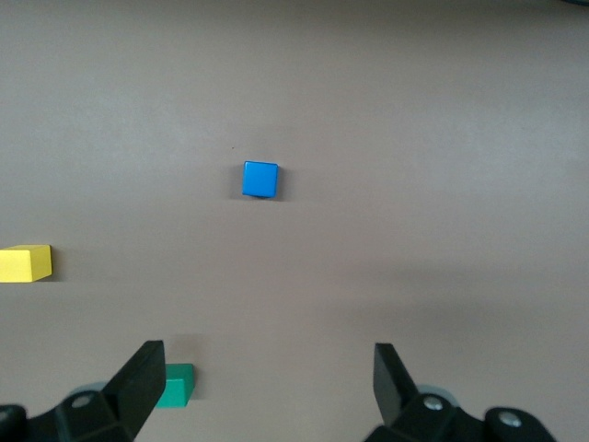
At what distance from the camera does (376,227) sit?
1.948 feet

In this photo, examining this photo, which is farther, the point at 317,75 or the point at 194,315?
the point at 194,315

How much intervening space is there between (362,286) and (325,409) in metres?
0.231

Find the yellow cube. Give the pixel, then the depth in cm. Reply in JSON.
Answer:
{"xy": [26, 263], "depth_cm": 51.1}

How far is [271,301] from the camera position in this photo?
60.2 centimetres

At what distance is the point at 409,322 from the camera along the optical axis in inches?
24.19

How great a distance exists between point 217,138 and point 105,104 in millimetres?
183

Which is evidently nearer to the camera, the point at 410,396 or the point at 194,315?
the point at 410,396

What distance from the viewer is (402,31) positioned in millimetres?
559

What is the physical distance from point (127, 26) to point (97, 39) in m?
0.051

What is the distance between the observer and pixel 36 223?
573 mm

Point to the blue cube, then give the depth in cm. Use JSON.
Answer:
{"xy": [259, 180], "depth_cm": 52.7}

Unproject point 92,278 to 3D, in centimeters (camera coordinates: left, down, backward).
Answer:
(33.9, 9.3, -58.7)

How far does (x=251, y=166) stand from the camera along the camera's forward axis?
52.5cm

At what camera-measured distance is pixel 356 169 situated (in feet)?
1.908

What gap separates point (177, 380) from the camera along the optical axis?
561 millimetres

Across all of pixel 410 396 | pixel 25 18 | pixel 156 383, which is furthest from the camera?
pixel 25 18

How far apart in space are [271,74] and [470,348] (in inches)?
22.72

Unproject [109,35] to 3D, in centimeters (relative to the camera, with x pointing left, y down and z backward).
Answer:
(28.9, -28.9, -54.5)
